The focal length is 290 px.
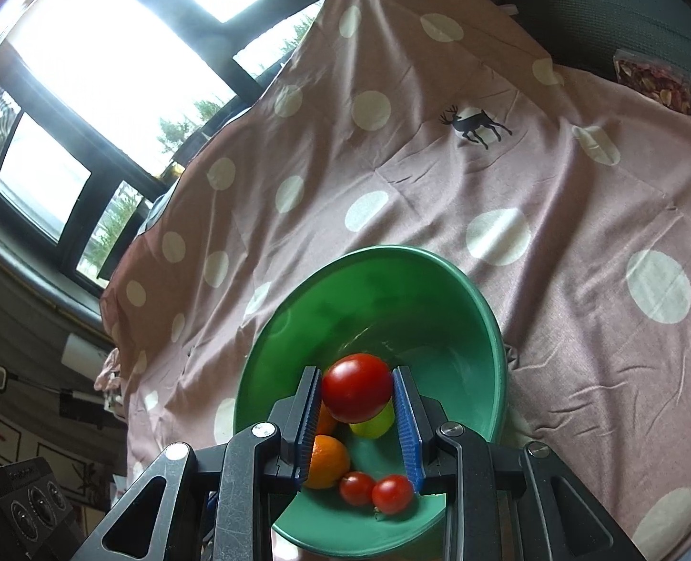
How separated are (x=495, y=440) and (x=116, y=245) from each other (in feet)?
5.33

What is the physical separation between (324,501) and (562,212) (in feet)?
1.02

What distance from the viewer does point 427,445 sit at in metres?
0.07

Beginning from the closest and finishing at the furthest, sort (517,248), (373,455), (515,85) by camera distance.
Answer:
(373,455) < (517,248) < (515,85)

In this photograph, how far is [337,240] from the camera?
1.251 ft

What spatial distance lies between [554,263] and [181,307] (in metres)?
0.69

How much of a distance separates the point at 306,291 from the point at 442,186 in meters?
0.21

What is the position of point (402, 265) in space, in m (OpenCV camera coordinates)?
(0.040, -0.011, 0.204)

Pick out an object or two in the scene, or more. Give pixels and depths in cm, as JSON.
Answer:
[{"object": "bowl", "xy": [454, 354], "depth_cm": 20.0}]

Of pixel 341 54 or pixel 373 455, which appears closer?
pixel 373 455

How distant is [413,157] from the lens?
384 millimetres

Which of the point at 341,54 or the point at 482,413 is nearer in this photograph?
the point at 482,413

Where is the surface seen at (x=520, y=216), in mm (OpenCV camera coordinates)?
(165, -64, 239)

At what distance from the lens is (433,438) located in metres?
0.07

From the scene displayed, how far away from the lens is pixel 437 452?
7.2 cm

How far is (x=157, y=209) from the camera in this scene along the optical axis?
25.12 inches

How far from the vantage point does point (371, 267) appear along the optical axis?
0.22 m

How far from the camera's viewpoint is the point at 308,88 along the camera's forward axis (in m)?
0.46
